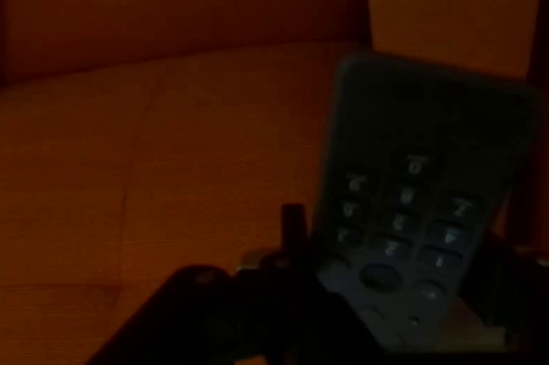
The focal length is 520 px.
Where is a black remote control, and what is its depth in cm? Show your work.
Position in the image: (433, 123)
Endpoints: (321, 191), (491, 223)
Size in pixels = sqrt((491 - 321)^2 + (223 - 191)^2) = 173 px
True size: about 4.3 cm
Depth = focal length * true size / size in pixels = 520 * 4.3 / 173 = 12.9 cm
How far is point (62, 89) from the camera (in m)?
0.49
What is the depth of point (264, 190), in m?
0.37
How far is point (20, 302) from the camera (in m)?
0.35
